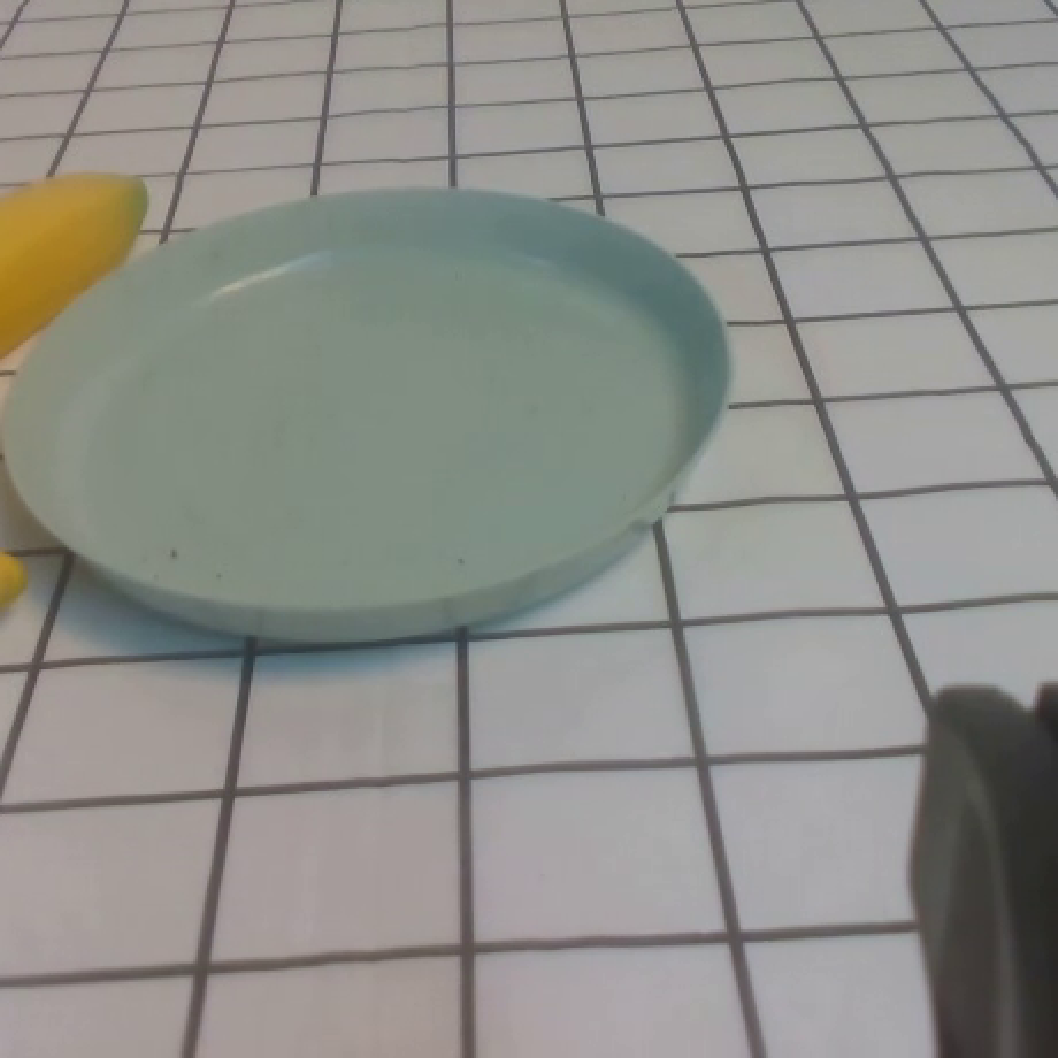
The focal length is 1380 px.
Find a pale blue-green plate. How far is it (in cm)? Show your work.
Pixel: (371, 415)
Edges: (8, 416), (718, 416)
Span in pixels = 718 - 8 = 710 px
Real span ≈ 18.0 cm
Distance from the camera = focal length · real span / span in pixels = 1380 · 18.0 / 710 = 35.0 cm
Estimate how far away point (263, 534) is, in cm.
33.5
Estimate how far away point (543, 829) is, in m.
0.272
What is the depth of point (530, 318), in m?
0.402
